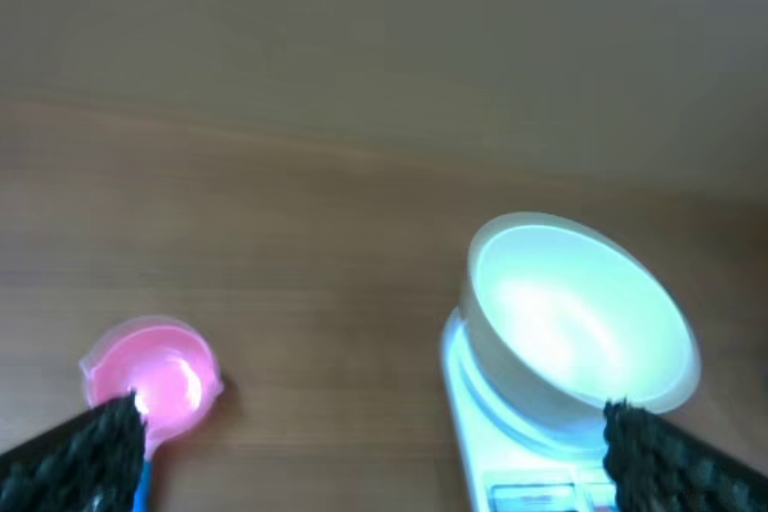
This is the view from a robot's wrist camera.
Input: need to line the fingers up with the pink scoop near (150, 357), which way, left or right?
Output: left
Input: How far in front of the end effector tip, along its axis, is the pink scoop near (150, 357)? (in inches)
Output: 7.8
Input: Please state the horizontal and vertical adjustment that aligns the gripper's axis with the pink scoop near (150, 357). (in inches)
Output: left: 6.2, down: 5.5
